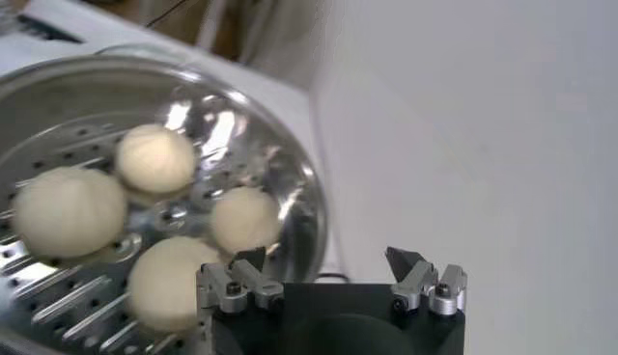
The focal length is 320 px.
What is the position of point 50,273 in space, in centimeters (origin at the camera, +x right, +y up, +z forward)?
(-20.7, -7.5, 24.8)

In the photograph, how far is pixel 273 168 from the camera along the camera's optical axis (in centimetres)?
39.8

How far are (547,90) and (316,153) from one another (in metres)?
0.474

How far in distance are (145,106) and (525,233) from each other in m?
0.446

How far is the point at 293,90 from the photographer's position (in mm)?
859

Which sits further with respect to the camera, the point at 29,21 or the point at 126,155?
the point at 29,21

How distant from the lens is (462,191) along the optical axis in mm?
405

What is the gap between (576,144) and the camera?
1.003 feet

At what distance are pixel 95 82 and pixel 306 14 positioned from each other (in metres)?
0.948

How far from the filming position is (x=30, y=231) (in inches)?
9.15

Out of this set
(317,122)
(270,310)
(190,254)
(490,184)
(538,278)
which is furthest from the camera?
(317,122)

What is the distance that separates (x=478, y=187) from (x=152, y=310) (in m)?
0.369

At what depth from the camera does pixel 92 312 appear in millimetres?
247

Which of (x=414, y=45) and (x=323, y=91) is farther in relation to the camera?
(x=323, y=91)

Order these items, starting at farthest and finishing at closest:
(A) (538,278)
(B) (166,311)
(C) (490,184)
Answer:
(C) (490,184)
(A) (538,278)
(B) (166,311)

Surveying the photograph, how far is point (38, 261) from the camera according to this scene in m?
0.249

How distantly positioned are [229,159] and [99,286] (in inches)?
7.70

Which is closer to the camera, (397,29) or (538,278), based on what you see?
(538,278)

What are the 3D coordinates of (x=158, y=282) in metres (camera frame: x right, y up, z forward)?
(-0.120, -0.080, 0.244)

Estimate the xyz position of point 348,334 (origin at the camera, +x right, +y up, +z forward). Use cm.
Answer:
(1.4, -6.3, 12.7)

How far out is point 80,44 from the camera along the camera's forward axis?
1.762ft

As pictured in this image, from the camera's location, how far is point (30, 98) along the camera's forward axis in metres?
0.270

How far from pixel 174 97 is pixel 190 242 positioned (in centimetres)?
19.0
